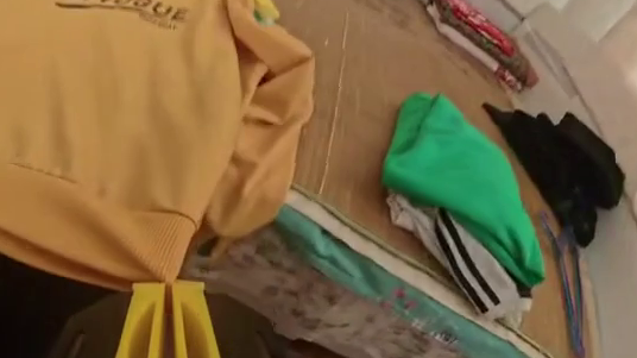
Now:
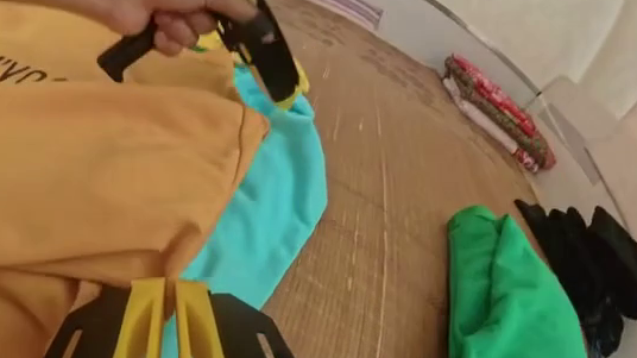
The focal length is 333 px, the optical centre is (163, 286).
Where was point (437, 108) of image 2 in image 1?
[412, 30]
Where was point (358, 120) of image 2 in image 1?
[324, 37]
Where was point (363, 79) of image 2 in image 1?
[335, 6]
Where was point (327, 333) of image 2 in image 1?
[289, 153]
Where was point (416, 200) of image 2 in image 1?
[369, 90]
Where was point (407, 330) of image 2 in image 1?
[351, 160]
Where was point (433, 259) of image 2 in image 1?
[379, 127]
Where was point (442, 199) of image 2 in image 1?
[397, 92]
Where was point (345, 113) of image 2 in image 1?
[313, 33]
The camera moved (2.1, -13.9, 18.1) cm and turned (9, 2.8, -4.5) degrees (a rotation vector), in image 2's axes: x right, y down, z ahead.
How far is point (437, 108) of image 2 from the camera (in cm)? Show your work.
In image 1: (412, 30)
Lens distortion: too large to triangulate
Depth by eye ≈ 79.6 cm
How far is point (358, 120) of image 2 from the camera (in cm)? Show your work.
In image 1: (324, 37)
Lens distortion: too large to triangulate
Depth by eye ≈ 51.6 cm
